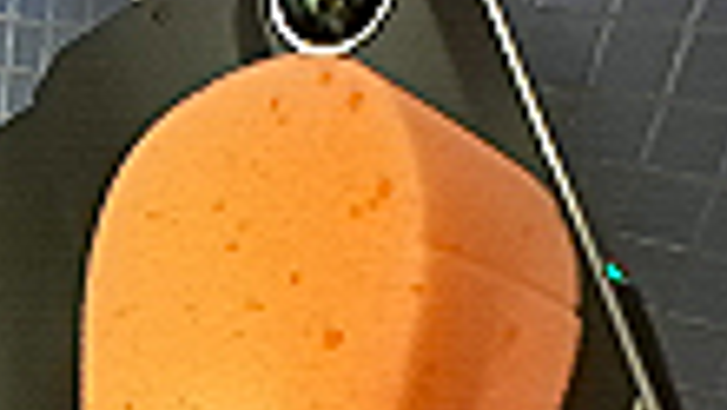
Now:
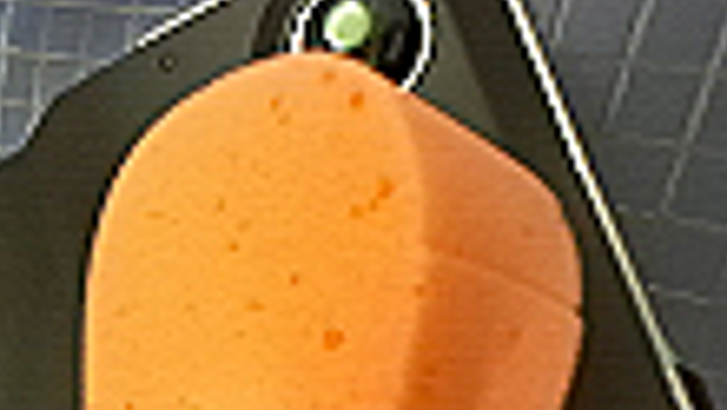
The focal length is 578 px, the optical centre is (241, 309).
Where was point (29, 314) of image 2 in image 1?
[39, 261]
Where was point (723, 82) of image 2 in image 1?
[703, 36]
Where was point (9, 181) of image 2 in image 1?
[19, 139]
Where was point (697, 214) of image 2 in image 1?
[675, 167]
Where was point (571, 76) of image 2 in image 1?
[555, 34]
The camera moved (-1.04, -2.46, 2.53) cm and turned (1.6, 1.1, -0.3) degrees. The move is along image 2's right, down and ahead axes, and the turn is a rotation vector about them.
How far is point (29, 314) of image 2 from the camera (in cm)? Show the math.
Match in image 1: (39, 261)
Lens distortion: small
Corrected for the turn = (39, 261) rotated by (-1.6, -1.1, 0.3) degrees = (27, 276)
Parallax in y = 276 − 314 = -38 px
Pixels from centre = 276 − 309 = -33 px
Depth = (focal length × move down − pixels from centre × move ahead) ÷ parallax = (578 × (-2.46) − (-33) × 2.53) ÷ (-38) = (-1421.88 − (-83.49)) ÷ (-38) = -1338.39 ÷ (-38) = 35.2 cm
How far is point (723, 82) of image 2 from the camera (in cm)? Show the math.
Match in image 1: (703, 36)
Lens distortion: small
Corrected for the turn = (703, 36) rotated by (-1.6, -1.1, 0.3) degrees = (681, 62)
Parallax in x = 681 − 723 = -42 px
Pixels from centre = 681 − 241 = 440 px
Depth = (focal length × move right − pixels from centre × move ahead) ÷ parallax = (578 × (-1.04) − 440 × 2.53) ÷ (-42) = (-601.12 − 1113.2) ÷ (-42) = -1714.32 ÷ (-42) = 40.8 cm
